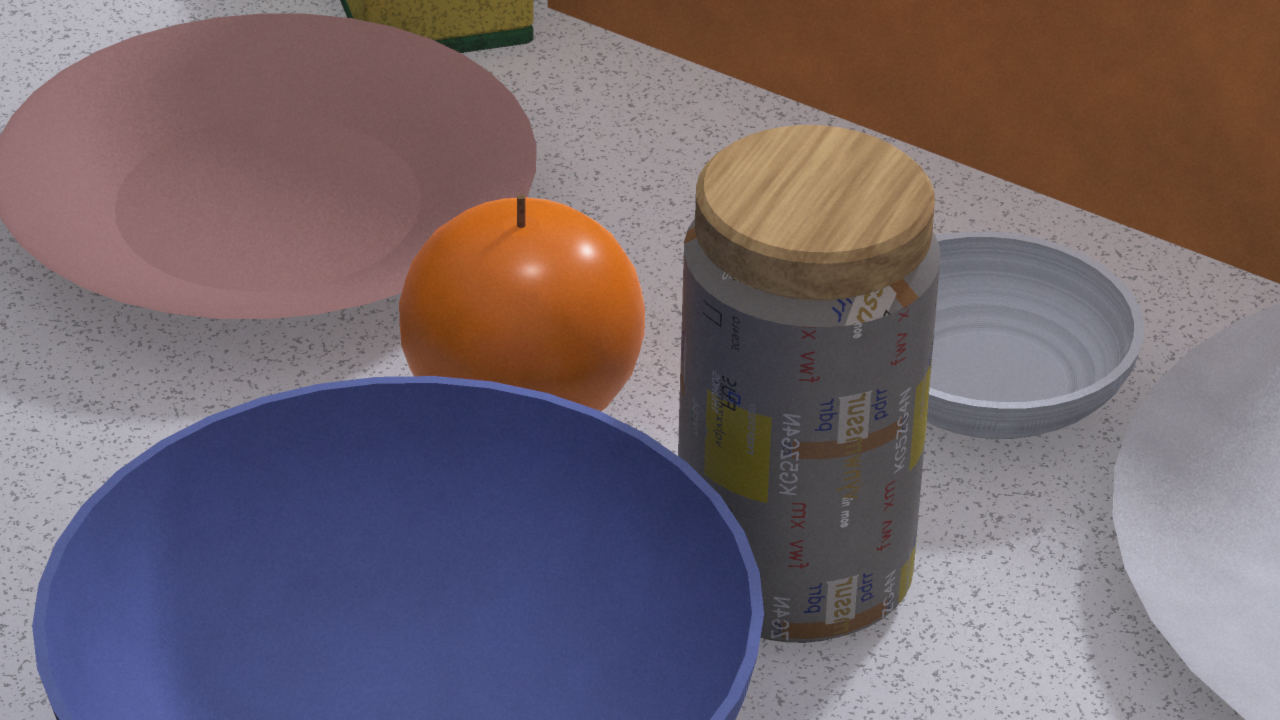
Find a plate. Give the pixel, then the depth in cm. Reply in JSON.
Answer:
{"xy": [257, 163], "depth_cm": 110.2}

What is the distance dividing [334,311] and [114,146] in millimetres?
110

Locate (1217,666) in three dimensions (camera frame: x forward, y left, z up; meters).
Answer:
(0.900, -0.154, -0.082)

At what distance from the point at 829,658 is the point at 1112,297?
0.166 m

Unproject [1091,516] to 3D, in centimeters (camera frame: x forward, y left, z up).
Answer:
(97.2, -13.1, -4.5)

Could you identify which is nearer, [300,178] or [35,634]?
[35,634]

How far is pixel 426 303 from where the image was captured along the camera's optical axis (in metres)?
0.965

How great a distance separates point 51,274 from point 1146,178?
0.349 m

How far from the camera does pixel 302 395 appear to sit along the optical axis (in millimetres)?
904

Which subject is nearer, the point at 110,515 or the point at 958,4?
the point at 110,515

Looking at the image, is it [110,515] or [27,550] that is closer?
[110,515]

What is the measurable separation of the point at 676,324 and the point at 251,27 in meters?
0.200

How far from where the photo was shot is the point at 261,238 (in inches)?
42.06

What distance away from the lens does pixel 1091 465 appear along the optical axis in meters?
0.991

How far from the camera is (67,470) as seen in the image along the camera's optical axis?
98.2 centimetres

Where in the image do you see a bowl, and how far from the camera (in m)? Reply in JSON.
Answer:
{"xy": [1026, 336], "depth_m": 1.033}

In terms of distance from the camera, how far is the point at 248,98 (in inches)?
44.34

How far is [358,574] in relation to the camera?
36.14 inches

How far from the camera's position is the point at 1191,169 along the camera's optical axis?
3.482 feet
